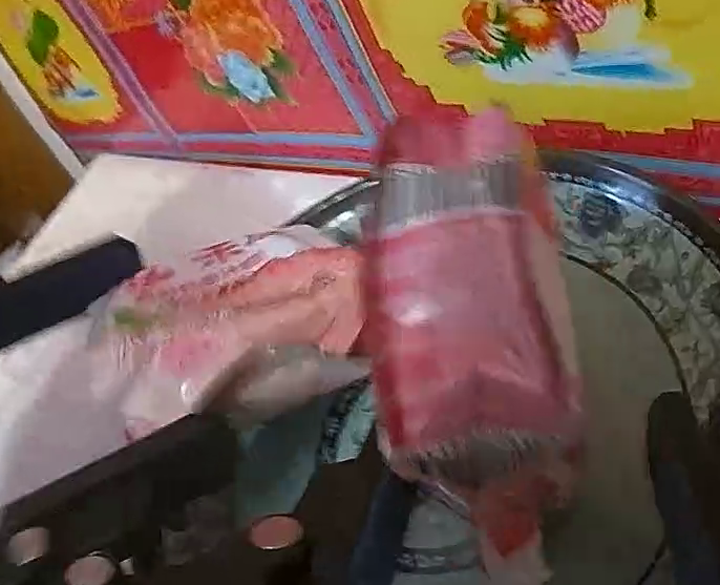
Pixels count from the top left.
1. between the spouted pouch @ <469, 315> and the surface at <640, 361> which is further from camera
surface at <640, 361>
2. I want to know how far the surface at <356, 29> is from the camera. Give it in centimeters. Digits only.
18.4
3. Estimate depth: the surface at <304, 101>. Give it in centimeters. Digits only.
23.0
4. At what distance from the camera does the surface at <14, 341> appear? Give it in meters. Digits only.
0.166
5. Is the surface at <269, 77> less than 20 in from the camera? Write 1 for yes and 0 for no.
1
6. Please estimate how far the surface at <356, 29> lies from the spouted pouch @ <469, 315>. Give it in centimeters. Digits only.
13.1
